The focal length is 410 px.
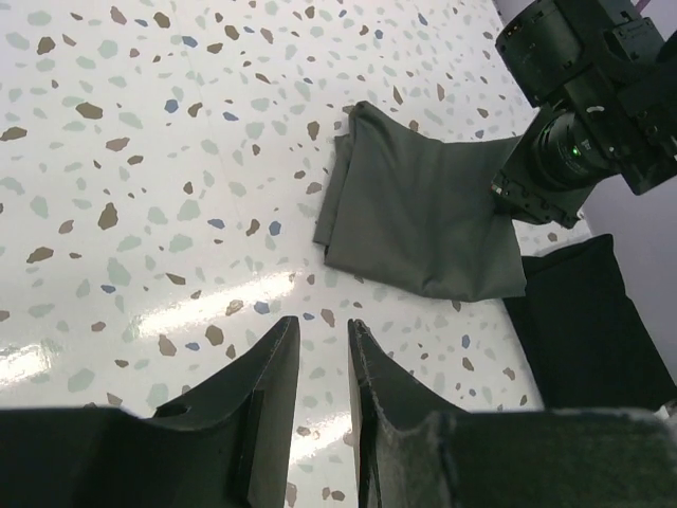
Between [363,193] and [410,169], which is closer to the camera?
[363,193]

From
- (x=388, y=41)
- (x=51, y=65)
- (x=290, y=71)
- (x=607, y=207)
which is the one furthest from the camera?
(x=607, y=207)

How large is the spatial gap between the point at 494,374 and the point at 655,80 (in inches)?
14.08

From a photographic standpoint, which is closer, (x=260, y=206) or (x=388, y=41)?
(x=260, y=206)

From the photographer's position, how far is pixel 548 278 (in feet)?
1.723

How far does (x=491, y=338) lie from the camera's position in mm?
494

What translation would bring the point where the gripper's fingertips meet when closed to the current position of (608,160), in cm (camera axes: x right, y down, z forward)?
(17.1, -8.4, 10.4)

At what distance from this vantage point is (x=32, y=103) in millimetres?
353

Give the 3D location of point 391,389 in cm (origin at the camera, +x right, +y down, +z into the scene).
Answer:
(0.9, 2.7, 8.3)

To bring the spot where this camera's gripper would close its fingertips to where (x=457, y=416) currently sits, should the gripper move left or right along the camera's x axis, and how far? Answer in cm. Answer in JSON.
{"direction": "right", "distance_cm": 1.7}

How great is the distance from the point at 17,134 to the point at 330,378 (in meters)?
0.347

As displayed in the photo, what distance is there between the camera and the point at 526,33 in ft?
0.841

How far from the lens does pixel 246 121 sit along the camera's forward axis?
432mm

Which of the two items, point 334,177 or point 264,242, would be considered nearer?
point 264,242

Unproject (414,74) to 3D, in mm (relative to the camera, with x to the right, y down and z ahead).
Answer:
(92, -245, 550)

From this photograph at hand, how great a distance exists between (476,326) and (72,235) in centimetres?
42.4

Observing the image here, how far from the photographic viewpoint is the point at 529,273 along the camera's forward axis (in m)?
0.517

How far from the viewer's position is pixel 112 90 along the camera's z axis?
38.4 centimetres

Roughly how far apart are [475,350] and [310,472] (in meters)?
0.229

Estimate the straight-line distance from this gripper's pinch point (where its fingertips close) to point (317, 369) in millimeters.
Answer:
265

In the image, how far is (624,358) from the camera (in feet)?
1.777

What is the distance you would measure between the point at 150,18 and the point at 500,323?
1.692 ft

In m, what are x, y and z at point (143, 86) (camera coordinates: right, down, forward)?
(-0.196, -0.166, 0.396)

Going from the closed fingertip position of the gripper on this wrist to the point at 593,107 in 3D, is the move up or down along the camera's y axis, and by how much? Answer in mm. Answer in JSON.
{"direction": "up", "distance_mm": 115}

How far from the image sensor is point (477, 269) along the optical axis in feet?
1.428

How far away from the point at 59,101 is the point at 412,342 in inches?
16.11

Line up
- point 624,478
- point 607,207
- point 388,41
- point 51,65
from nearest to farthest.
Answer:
point 624,478 → point 51,65 → point 388,41 → point 607,207
